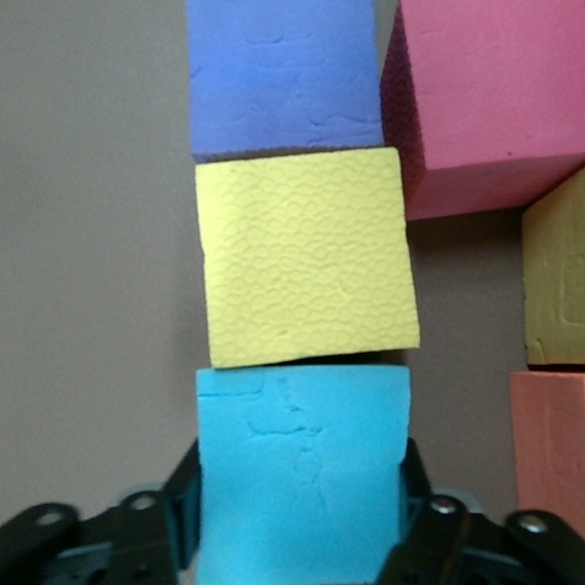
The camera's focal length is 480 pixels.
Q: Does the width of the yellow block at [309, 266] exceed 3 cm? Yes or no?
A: Yes
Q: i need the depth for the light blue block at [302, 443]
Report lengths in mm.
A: 134 mm
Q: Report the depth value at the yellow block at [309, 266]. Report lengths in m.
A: 0.135 m
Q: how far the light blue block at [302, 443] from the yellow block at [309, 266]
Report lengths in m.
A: 0.050 m
